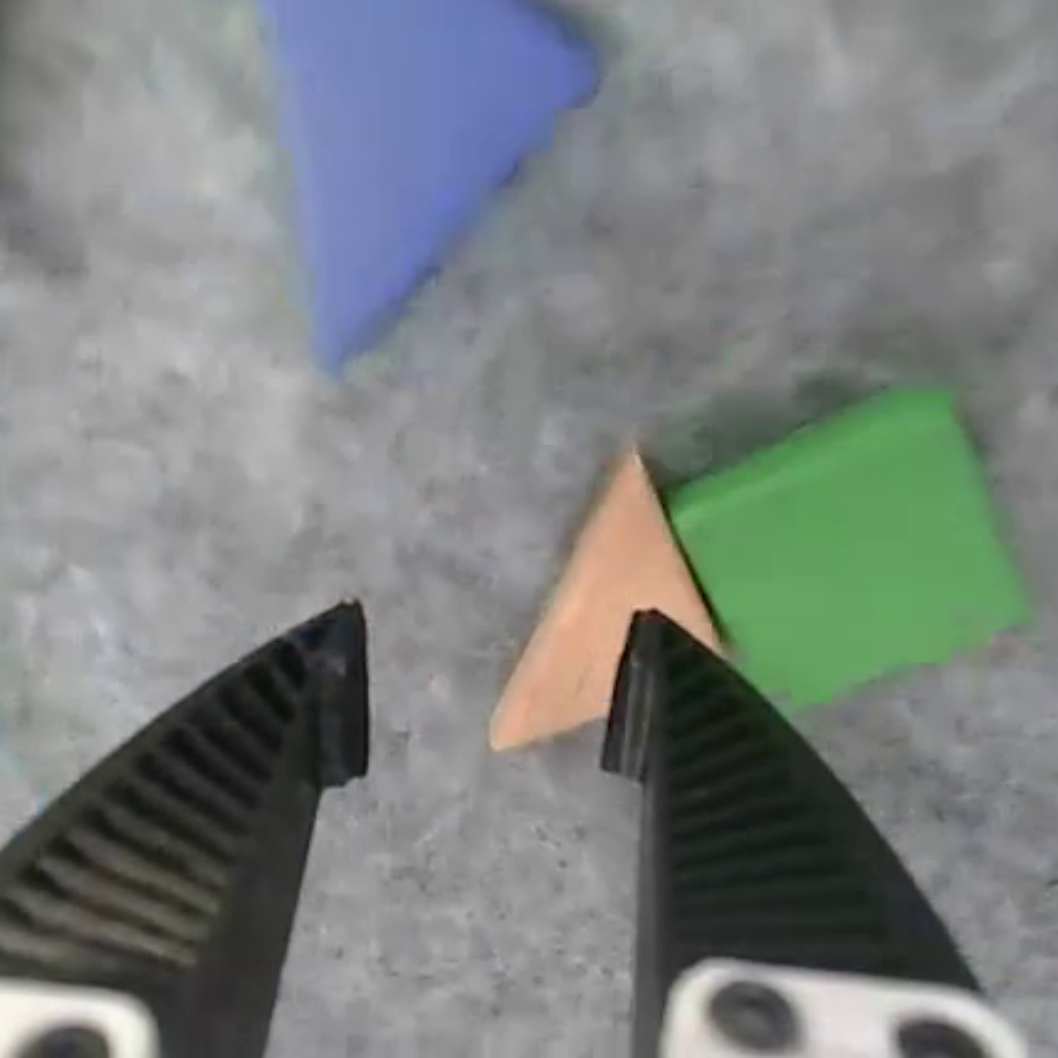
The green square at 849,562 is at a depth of 14.3 centimeters.
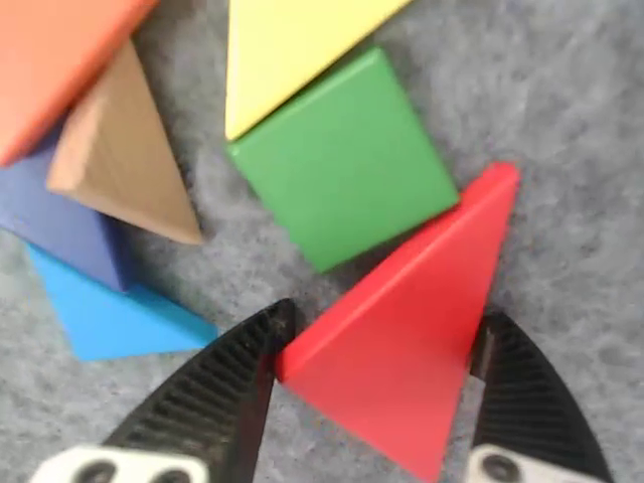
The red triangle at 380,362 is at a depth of 11.7 centimeters.
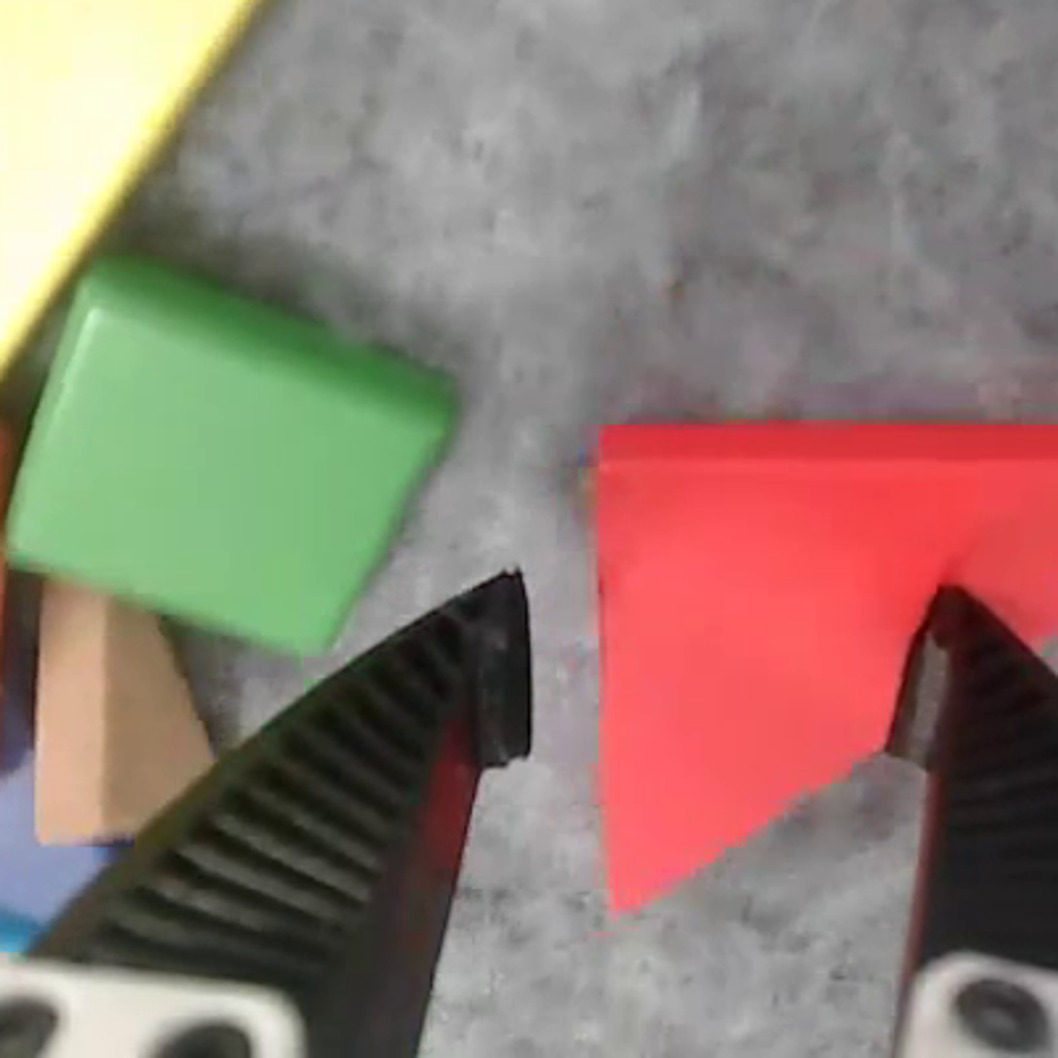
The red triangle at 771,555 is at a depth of 12.0 centimeters.
